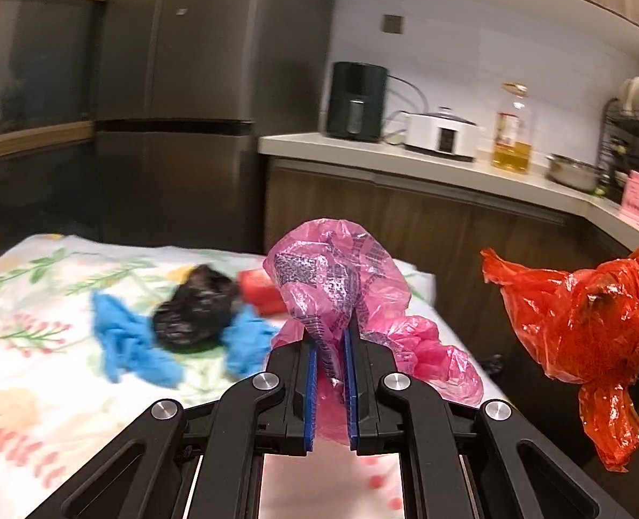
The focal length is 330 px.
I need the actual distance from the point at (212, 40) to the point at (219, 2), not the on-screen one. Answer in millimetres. 122 millimetres
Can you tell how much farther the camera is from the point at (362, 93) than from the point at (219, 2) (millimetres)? 423 millimetres
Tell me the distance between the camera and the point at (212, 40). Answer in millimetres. 728 millimetres
